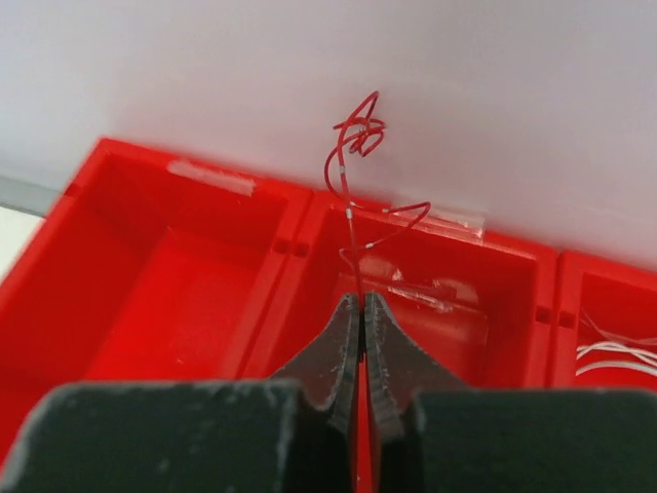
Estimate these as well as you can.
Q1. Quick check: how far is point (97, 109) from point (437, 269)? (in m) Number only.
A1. 0.189

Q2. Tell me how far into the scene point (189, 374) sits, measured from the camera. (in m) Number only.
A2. 0.255

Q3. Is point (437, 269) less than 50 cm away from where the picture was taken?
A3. yep

